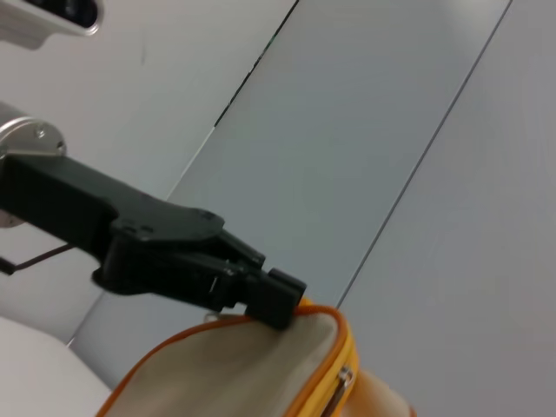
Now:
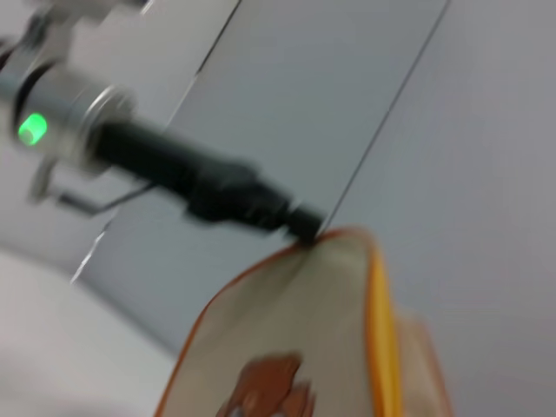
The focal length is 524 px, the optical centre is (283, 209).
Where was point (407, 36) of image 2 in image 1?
[444, 82]
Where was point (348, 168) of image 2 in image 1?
[375, 226]
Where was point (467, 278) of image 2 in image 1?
[518, 366]
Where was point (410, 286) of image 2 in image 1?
[446, 371]
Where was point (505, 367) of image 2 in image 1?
out of view
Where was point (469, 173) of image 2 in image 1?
[518, 235]
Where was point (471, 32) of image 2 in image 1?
[518, 76]
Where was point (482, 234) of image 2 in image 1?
[536, 311]
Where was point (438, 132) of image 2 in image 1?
[480, 187]
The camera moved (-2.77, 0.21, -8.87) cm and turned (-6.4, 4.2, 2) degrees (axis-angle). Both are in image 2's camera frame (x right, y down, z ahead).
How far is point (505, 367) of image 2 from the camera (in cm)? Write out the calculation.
Match in image 1: out of view, so can't triangulate
Estimated depth ≈ 55.7 cm
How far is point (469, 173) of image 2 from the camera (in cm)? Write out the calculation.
Match in image 1: (518, 235)
Lens distortion: small
Without the rotation = (518, 235) rotated by (6.4, -4.2, -2) degrees = (473, 169)
Disparity in x = 473 - 469 = 4 px, too small to triangulate
Estimated depth ≈ 64.5 cm
